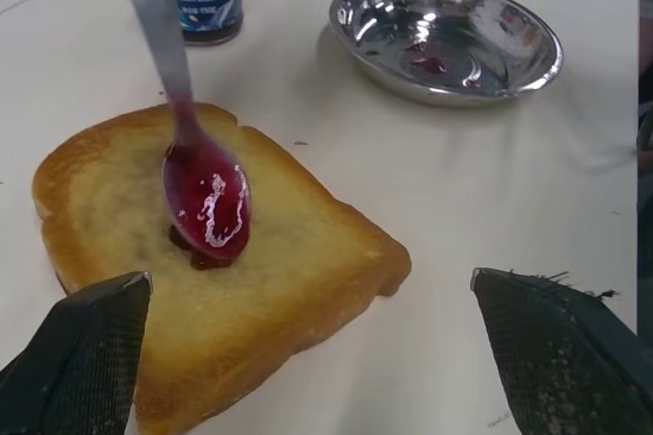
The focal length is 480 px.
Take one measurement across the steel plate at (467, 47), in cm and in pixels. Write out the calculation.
Actual size ~ 13.7 cm
Edges: (329, 13), (559, 71)
Size in pixels = sqrt((559 - 329)**2 + (71 - 13)**2) = 237 px
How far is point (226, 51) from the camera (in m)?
0.29
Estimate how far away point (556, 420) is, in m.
0.07
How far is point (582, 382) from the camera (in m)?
0.07
